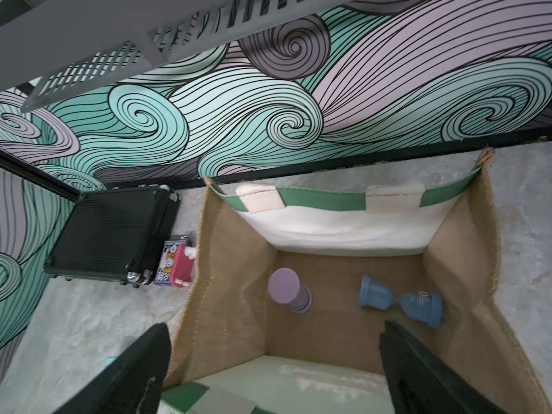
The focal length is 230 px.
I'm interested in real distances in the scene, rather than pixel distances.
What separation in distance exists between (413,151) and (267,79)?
310 mm

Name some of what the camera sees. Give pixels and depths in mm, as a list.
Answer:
- purple hourglass [288, 290]: 307 mm
- blue hourglass [403, 302]: 327 mm

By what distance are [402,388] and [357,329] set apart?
0.298 metres

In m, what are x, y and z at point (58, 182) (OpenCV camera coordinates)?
(-0.665, -0.070, 0.691)

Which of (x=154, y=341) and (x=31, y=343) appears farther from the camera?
(x=31, y=343)

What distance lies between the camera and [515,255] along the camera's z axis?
0.345 metres

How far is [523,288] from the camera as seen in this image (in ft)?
1.072

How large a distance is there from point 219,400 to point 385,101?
1.463ft

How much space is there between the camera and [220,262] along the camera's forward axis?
25.0 centimetres

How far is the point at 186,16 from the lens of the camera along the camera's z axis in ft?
0.549

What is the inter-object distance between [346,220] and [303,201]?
0.049m

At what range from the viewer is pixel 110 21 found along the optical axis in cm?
16.6

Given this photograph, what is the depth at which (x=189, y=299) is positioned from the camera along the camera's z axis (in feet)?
0.657

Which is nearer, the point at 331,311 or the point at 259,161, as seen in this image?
the point at 331,311

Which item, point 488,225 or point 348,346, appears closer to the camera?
point 488,225

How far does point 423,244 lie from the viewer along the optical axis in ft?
0.990

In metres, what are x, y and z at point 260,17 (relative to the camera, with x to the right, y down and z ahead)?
(-0.012, -0.134, 0.175)

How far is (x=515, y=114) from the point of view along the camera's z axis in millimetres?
400
